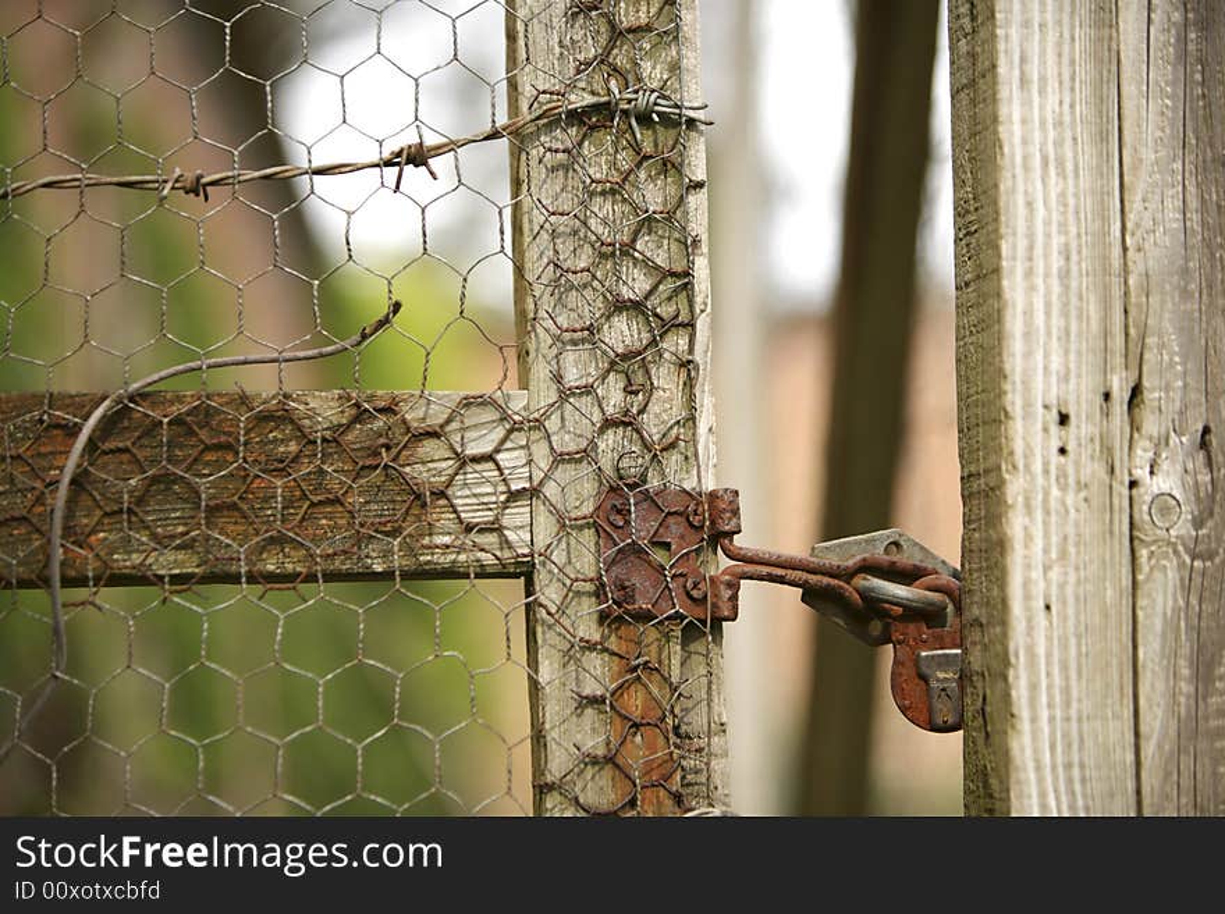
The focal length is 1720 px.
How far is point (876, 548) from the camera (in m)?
0.70
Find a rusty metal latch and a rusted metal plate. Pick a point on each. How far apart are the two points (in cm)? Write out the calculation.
Rusty metal latch: at (827, 582), depth ~ 69.2 cm
Rusted metal plate: at (657, 555), depth ~ 67.9 cm
Gap in the image plane ~ 7.0 cm
Depth gap = 69.2 - 67.9 = 1.3 cm
Distance = sqrt(gap in the image plane**2 + depth gap**2) = sqrt(7.0**2 + 1.3**2) = 7.1 cm
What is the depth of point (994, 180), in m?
0.64
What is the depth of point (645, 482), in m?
0.68
